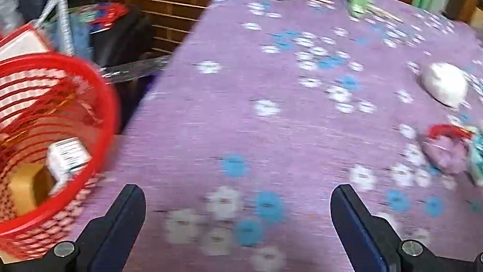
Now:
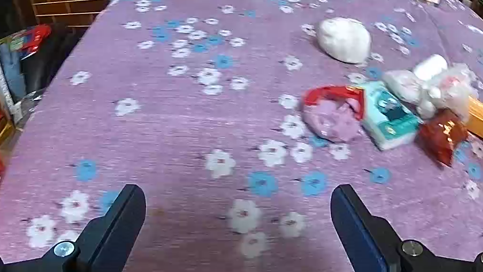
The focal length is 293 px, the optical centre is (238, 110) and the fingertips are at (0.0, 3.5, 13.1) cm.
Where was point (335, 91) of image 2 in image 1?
[455, 130]
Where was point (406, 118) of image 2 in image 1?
out of view
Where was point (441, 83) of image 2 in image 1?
out of view
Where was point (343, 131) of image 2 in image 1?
[457, 166]
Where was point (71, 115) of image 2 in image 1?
[207, 105]
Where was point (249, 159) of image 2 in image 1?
[384, 178]
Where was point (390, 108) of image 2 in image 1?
out of view
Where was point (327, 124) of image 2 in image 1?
[445, 158]
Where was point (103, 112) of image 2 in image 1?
[242, 108]
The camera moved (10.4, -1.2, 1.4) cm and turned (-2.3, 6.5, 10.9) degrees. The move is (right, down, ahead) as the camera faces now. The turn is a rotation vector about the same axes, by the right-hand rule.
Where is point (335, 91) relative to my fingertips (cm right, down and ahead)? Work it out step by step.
In image 1: (455, 130)
Lens distortion: too large to triangulate
Depth ≈ 24.7 cm
Right of the camera ≈ 8.5 cm
Down from the camera ≈ -1.6 cm
From the fingertips = (right, down, depth) - fingertips = (8.5, -1.6, 24.7) - (0.0, 3.5, 13.1) = (8.5, -5.1, 11.6) cm
Is that point where the fingertips would close? no
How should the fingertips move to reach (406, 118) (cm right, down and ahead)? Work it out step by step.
In image 1: out of view, so can't triangulate
Depth ≈ 24.6 cm
Right of the camera ≈ 15.9 cm
Down from the camera ≈ 0.8 cm
From the fingertips = (right, down, depth) - fingertips = (15.9, 0.8, 24.6) - (0.0, 3.5, 13.1) = (15.9, -2.7, 11.5) cm
Is that point where the fingertips would close? no
